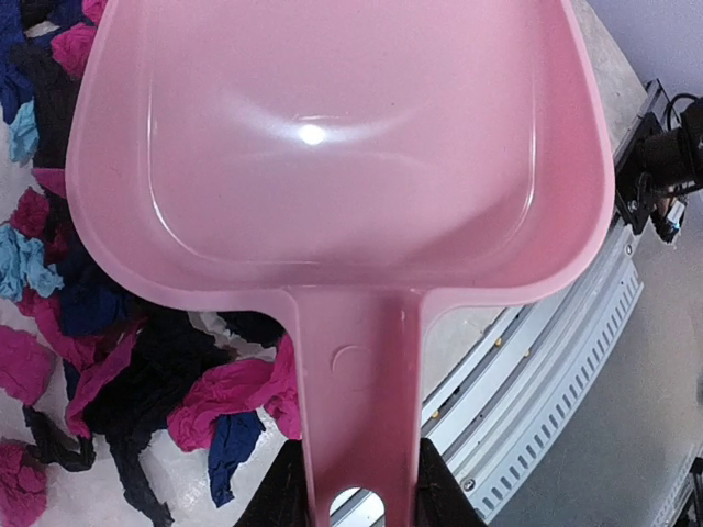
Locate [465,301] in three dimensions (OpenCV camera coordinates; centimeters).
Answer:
(2.1, 0.7, 7.2)

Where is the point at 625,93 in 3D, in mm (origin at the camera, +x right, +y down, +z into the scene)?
(345, -216, 373)

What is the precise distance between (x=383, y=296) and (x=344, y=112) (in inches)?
2.79

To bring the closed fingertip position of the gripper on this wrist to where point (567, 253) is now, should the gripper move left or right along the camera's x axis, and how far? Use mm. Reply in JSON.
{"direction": "right", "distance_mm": 49}

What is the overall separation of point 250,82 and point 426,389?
0.21 meters

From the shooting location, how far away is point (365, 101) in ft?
0.38

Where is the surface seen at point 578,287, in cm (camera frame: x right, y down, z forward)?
(19.7, 2.0, 29.9)

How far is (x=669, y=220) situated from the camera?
37.5cm

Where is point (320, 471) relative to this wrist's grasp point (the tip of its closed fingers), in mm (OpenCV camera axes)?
(-8, -9, -24)

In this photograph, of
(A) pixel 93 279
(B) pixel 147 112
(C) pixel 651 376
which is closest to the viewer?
(B) pixel 147 112

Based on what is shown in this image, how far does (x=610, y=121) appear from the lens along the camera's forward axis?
348 millimetres

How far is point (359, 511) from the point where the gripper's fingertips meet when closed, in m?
0.17

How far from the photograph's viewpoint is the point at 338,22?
115 millimetres

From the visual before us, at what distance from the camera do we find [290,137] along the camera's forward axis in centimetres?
11.4

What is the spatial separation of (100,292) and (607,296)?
39.1 centimetres

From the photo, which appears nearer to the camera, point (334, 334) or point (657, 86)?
point (334, 334)

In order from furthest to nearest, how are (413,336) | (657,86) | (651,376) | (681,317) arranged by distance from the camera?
(657,86), (681,317), (651,376), (413,336)

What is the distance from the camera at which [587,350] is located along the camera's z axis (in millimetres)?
296

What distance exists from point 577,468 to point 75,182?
0.41 m

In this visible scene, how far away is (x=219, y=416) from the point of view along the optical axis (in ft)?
0.58

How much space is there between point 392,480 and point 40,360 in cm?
20.4

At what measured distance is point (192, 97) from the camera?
0.358 ft

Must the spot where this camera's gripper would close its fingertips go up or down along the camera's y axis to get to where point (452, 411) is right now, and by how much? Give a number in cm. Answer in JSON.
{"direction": "down", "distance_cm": 5.0}

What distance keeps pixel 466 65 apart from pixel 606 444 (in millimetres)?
379

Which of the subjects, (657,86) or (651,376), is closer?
(651,376)

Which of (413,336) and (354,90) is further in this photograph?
(354,90)

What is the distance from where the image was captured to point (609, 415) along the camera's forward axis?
11.99 inches
